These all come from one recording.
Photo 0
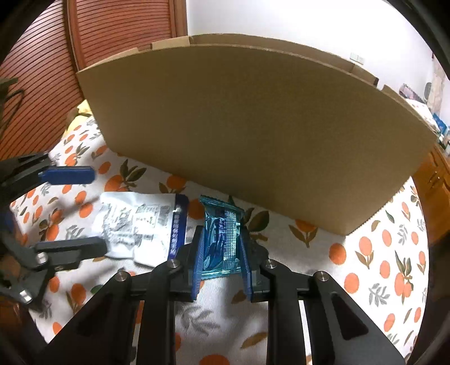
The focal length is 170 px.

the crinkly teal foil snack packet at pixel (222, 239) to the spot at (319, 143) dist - 8.3 cm.
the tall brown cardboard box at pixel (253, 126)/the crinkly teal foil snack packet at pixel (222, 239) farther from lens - The crinkly teal foil snack packet.
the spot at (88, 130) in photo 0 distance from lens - 25.6 cm.
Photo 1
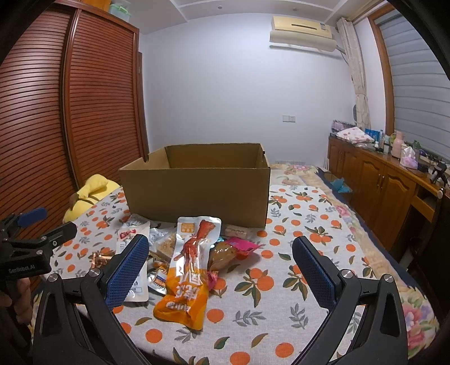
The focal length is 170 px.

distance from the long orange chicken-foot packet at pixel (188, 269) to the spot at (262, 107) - 217.5 cm.
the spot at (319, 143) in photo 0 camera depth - 7.8 cm.
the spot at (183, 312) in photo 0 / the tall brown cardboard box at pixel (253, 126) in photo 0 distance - 13.1 cm.
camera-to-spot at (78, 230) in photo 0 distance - 13.1 cm.
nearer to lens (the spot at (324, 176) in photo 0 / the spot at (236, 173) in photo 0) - The spot at (324, 176) in photo 0.
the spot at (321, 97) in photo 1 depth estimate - 177.6 cm.
